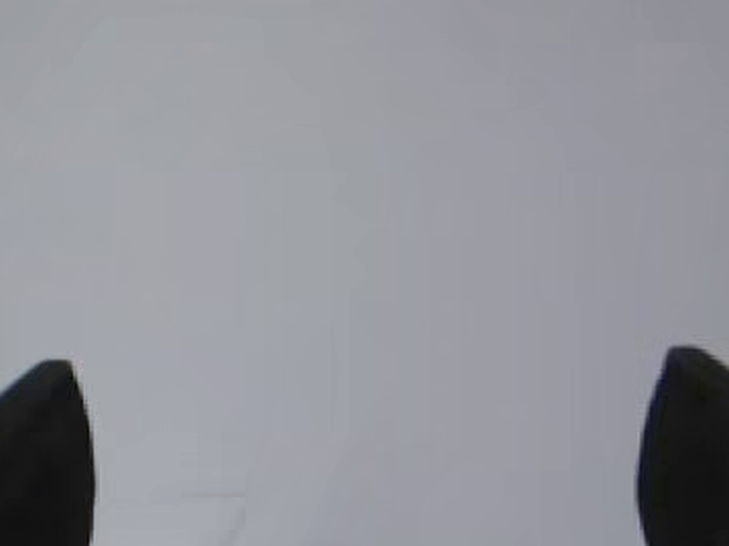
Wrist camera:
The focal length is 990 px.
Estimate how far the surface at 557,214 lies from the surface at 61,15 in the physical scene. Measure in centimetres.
about 13.1 cm
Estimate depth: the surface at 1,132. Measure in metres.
about 0.230 m
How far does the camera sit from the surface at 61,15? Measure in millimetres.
about 247 mm
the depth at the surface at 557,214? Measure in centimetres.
about 21.5 cm
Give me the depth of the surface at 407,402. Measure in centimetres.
about 19.5 cm
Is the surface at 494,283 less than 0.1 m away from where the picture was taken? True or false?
false
